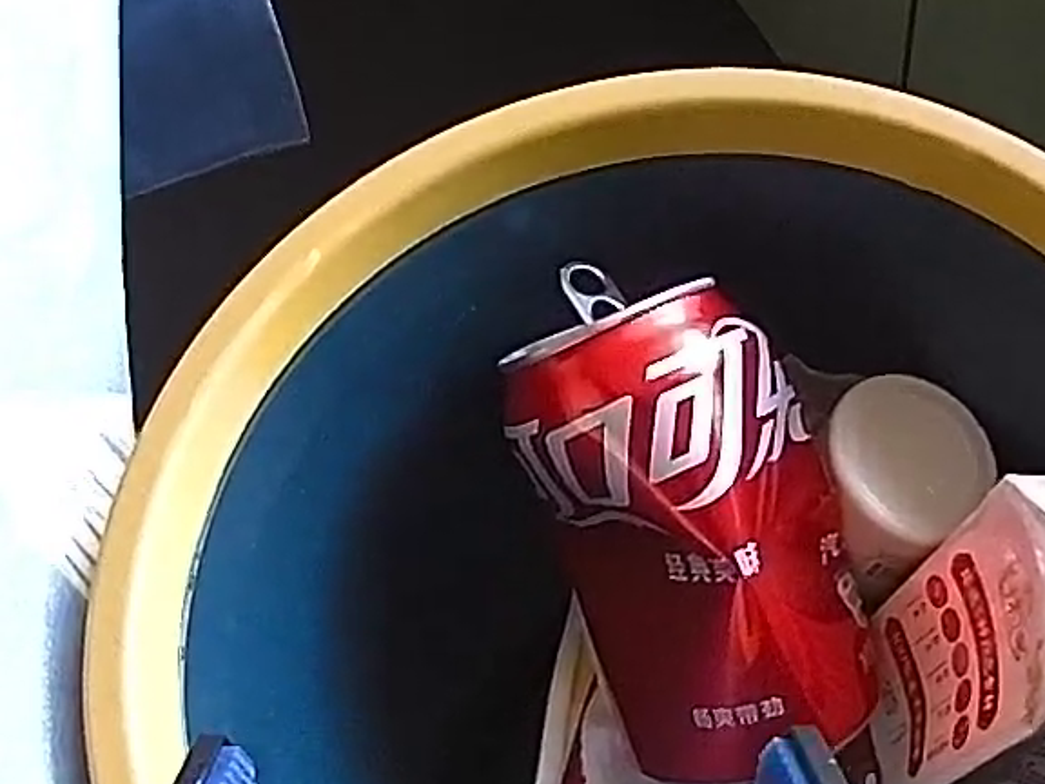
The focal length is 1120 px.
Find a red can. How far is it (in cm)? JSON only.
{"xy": [657, 429], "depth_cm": 22.5}
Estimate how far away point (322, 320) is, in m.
0.23
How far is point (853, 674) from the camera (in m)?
0.24
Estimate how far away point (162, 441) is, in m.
0.21
